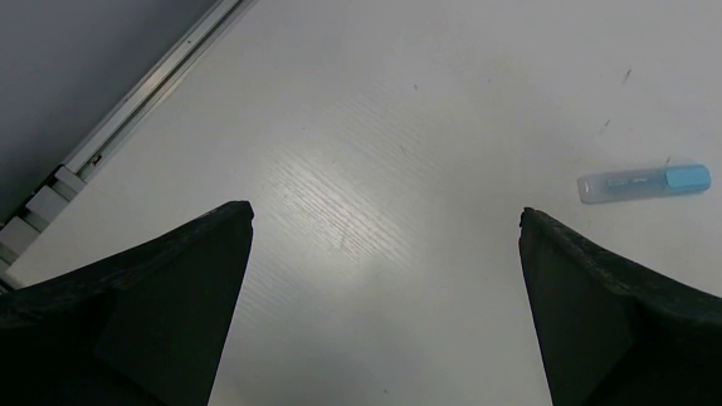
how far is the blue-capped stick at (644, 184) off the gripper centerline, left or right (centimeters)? The left/right displacement of the blue-capped stick at (644, 184) relative to the tool tip is 20.6 cm right.
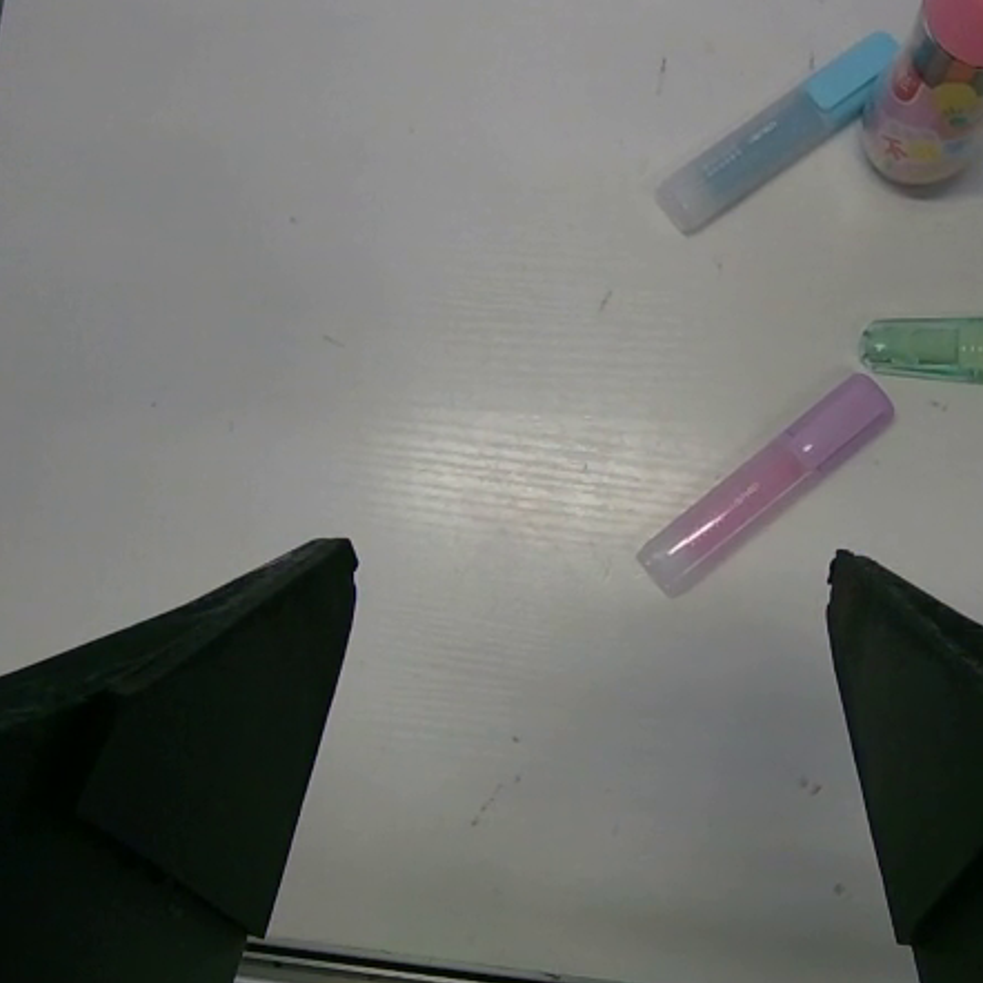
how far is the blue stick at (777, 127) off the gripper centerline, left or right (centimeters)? The left/right displacement of the blue stick at (777, 127) relative to the tool tip is 6.8 cm right.
